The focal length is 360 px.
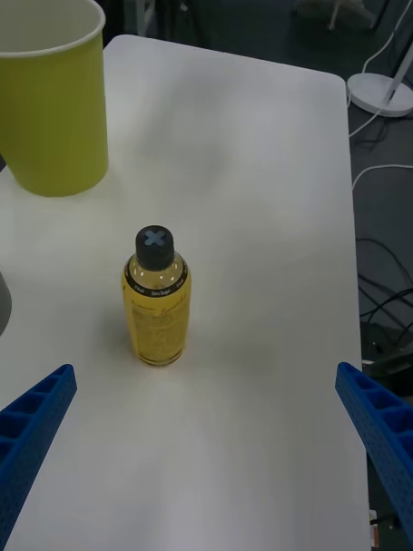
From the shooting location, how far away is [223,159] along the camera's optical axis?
66.6cm

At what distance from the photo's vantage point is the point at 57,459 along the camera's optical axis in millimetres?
368

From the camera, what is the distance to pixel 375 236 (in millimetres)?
1629

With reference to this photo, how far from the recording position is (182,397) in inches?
16.34

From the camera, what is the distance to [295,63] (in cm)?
252.7

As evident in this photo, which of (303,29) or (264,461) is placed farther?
(303,29)

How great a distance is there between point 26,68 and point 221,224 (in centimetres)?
32.3

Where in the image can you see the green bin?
[52, 117]

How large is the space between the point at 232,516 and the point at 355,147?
82.20 inches

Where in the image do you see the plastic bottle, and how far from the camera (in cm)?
(157, 302), 30.3 cm

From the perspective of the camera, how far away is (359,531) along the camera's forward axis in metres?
0.357

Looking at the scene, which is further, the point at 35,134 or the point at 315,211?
the point at 315,211

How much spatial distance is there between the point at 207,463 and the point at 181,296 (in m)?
0.194

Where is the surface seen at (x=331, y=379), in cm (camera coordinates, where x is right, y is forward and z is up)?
(15.6, 44.3, -13.0)

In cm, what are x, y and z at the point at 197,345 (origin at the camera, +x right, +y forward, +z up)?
(-1.1, 45.2, -8.8)

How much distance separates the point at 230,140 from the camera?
700 millimetres

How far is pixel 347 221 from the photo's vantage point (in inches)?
23.75

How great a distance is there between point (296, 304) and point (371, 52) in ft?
10.123

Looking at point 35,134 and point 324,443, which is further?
point 35,134
